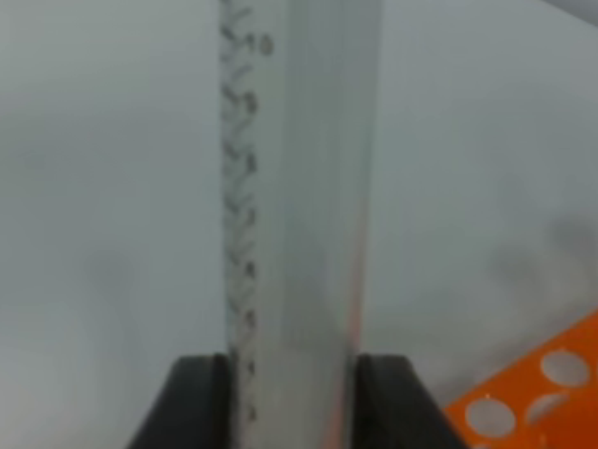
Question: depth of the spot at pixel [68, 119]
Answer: About 55.6 centimeters.

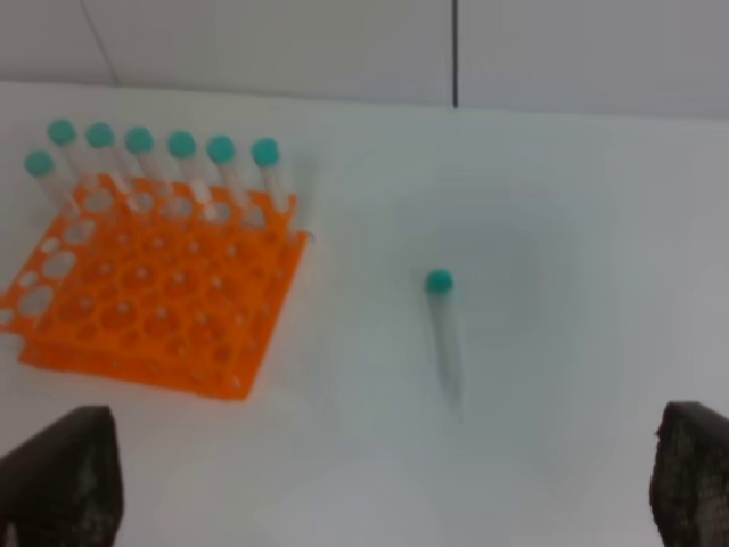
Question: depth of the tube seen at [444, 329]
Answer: About 54.8 centimeters.

